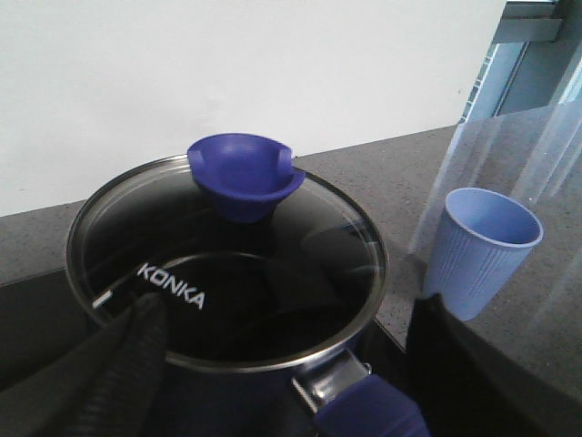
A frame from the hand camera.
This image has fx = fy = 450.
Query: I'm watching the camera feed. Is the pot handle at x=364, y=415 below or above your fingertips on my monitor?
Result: below
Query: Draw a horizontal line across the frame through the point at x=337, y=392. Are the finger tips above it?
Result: yes
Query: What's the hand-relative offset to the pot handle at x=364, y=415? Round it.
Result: 1in to the right / 3in down / 2in forward
